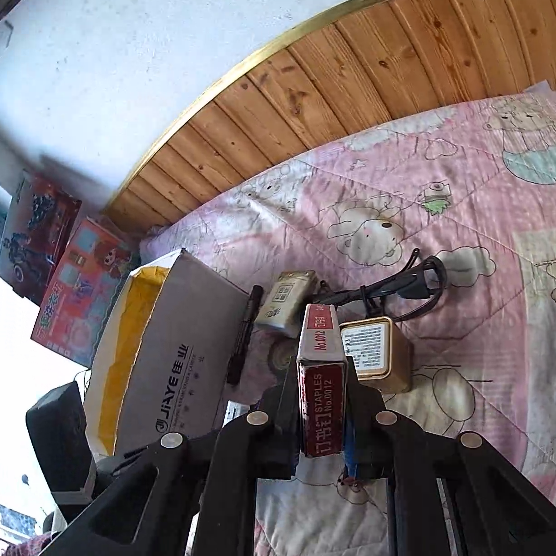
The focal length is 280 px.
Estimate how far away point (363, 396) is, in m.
0.091
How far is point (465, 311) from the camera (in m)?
0.212
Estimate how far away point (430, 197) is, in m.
0.290
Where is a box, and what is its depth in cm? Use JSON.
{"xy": [320, 357], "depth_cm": 8.1}
